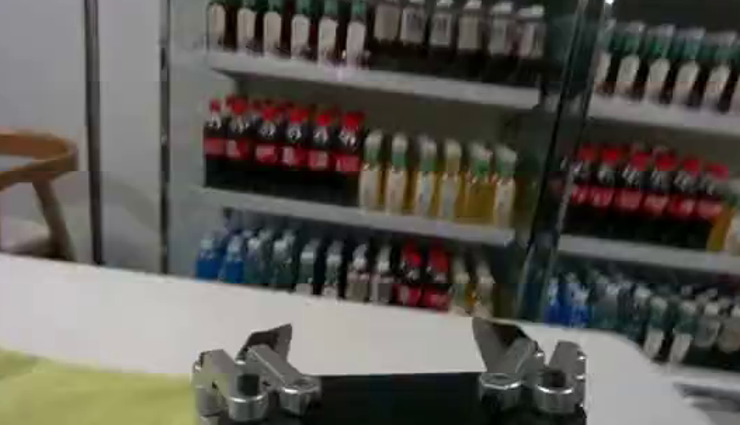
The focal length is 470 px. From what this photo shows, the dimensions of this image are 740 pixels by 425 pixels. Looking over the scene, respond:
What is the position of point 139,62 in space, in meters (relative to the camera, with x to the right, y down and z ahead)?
(-0.876, -0.569, 1.795)

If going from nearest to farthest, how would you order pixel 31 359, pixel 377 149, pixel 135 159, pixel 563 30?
pixel 31 359 → pixel 563 30 → pixel 377 149 → pixel 135 159

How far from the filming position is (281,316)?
1.617 feet

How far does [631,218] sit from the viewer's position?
1.254 meters

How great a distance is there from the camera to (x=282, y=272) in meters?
1.323

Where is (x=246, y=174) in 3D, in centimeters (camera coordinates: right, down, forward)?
(-34.5, -10.5, 130.8)

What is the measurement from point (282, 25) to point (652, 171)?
3.413ft

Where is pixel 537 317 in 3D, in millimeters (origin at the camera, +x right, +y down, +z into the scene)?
(436, 274, 1192)

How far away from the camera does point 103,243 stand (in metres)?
1.957

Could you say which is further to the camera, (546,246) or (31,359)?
(546,246)

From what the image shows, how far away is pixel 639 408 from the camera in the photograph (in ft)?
1.325

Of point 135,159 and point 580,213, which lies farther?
point 135,159

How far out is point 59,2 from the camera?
1774mm

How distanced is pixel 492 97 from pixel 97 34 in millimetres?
1515

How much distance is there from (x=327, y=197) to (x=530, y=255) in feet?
1.821

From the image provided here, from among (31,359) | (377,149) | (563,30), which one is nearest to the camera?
(31,359)

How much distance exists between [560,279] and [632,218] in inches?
10.37

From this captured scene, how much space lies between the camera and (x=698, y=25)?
1.341 m

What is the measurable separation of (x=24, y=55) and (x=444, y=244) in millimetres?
1769

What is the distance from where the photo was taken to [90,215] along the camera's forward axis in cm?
191.9

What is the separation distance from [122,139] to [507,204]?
151.1 cm

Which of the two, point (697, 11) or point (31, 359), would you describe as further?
point (697, 11)

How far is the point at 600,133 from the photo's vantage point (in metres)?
1.486
